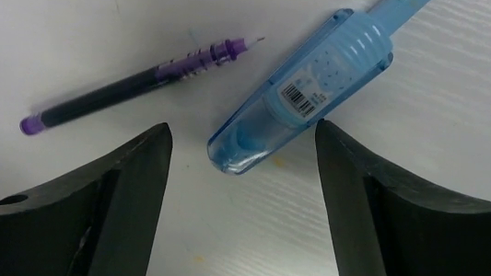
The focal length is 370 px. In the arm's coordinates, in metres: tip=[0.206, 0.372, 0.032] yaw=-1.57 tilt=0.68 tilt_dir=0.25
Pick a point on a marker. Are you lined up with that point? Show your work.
Marker: at (347, 53)
Where the gripper would land if lowered straight down: (243, 131)
Gap right in the image ~ 0.039 m
Gap up in the image ~ 0.034 m
Image right, in the arm's axes = (cos(yaw), sin(yaw)) = (cos(-1.57), sin(-1.57)) = (0.001, -1.000)
Image up, in the arm's axes = (-sin(yaw), cos(yaw)) = (1.000, 0.001)
Move = gap right * image right + gap up * image up = 0.039 * (0.001, -1.000) + 0.034 * (1.000, 0.001) = (0.034, -0.039) m
New position = tip + move = (0.206, 0.372) + (0.034, -0.039) = (0.240, 0.333) m
Distance to move = sqrt(0.034**2 + (-0.039)**2) = 0.052 m
Lined up (within 0.02 m)? 0.052 >= 0.02, so no
